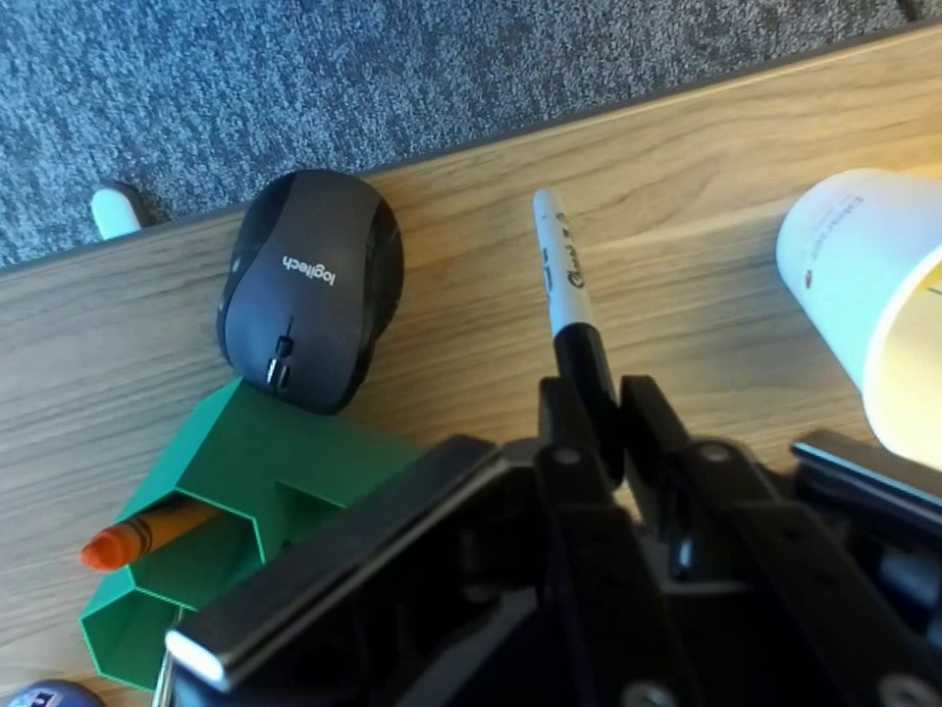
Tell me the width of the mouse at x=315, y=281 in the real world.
66 mm
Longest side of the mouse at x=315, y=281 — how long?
97 mm
